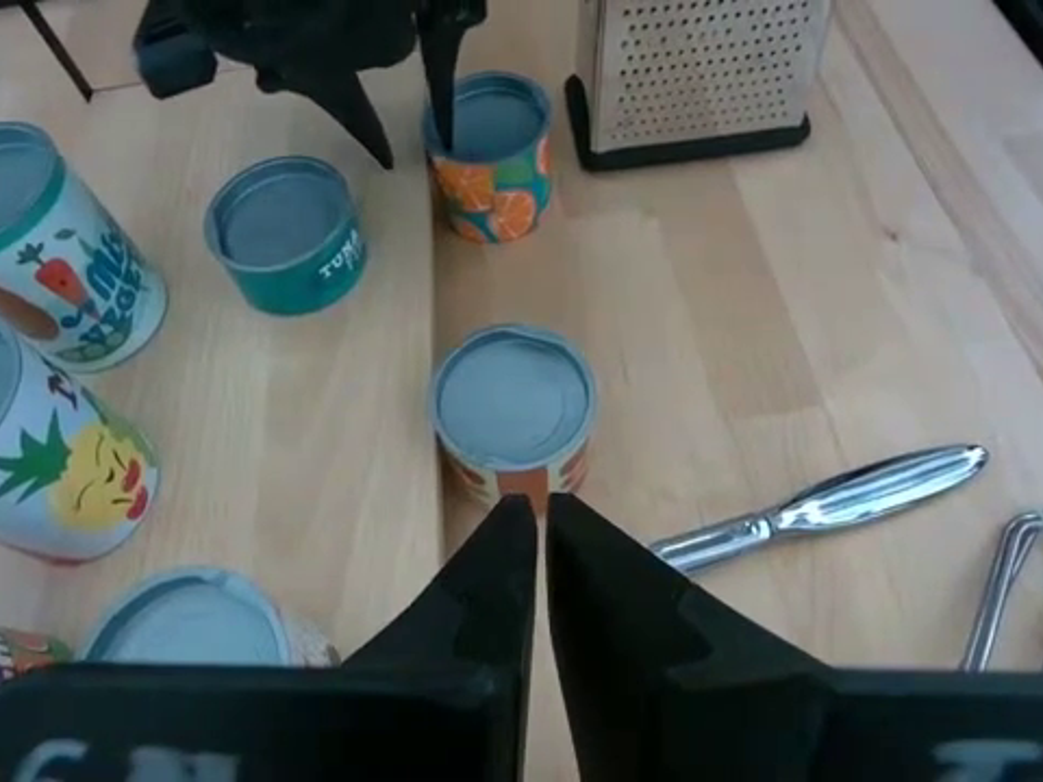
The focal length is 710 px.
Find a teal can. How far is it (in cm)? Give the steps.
Location: (281, 226)
Opposite edges: (253, 166), (324, 308)
Size in the image = √((324 − 253)² + (308 − 166)²) = 159 px
True size ≈ 7.2 cm
Distance = focal length × true size / size in the image = 710 × 7.2 / 159 = 32.2 cm
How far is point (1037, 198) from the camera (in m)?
0.355
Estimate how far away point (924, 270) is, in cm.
34.2
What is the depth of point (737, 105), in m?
0.371
